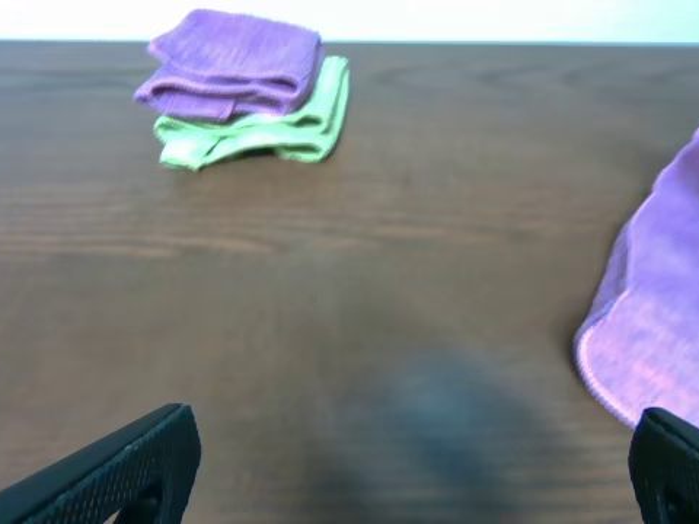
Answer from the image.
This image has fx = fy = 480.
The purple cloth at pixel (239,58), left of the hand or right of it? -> left
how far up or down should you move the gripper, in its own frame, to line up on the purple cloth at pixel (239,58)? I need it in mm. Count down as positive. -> -53
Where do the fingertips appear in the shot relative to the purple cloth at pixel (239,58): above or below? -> below
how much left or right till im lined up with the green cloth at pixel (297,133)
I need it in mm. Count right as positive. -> -88
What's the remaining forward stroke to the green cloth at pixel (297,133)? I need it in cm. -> 30.9
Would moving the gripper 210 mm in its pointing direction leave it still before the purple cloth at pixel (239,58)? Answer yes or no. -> yes
